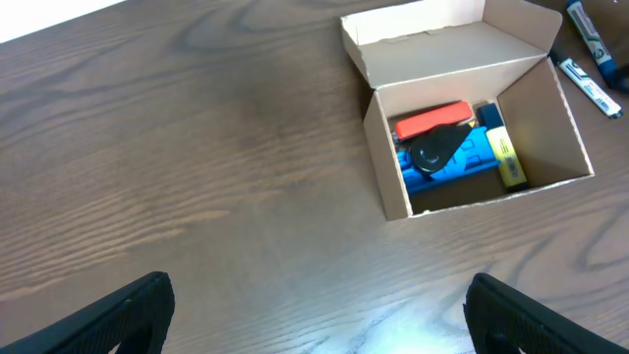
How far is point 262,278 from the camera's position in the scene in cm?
39.1

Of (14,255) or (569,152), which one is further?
(14,255)

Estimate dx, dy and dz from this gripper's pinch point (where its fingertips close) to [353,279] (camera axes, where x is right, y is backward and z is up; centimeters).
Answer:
(4.6, -29.5, -9.2)

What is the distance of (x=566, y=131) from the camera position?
328 mm

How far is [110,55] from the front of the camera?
0.449 metres

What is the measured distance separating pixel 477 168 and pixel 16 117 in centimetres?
61.4

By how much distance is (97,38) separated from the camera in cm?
45.4

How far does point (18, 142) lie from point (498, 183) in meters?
0.641

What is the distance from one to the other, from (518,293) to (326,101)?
1.246 ft

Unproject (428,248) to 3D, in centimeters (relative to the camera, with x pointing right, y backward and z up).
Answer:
(14.0, -39.6, -8.8)

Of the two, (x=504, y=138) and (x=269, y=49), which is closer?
(x=504, y=138)

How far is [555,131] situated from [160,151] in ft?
1.553

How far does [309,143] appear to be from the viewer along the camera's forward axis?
1.385 ft

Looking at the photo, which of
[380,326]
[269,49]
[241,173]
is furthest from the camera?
[269,49]

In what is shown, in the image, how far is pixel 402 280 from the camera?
38.9 centimetres

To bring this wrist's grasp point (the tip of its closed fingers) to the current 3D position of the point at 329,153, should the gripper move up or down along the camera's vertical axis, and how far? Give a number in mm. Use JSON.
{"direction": "up", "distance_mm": 64}

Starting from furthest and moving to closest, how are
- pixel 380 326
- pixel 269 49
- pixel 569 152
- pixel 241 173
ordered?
1. pixel 269 49
2. pixel 241 173
3. pixel 380 326
4. pixel 569 152

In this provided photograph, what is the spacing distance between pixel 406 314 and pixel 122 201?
385 mm

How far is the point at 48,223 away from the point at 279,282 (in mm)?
308

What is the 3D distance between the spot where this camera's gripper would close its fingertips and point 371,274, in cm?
31.5

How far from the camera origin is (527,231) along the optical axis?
1.307 ft

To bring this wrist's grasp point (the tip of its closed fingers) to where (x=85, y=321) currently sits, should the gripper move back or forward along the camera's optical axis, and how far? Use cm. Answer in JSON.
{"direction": "back", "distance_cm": 3.1}

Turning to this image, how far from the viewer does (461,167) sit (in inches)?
15.17

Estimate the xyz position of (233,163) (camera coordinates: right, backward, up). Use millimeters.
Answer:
(-108, -418, 18)

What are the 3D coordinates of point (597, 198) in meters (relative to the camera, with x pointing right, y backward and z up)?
(0.360, -0.405, -0.027)

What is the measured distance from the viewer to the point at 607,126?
422 millimetres

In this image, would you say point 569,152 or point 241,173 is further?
point 241,173
